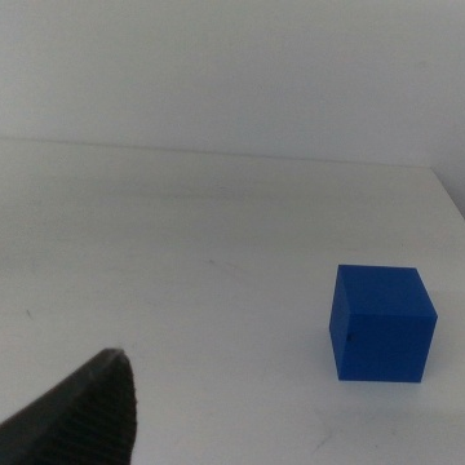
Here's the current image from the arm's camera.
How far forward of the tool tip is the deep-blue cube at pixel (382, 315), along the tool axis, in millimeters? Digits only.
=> 186
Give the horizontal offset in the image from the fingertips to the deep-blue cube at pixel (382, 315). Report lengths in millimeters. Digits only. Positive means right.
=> +49
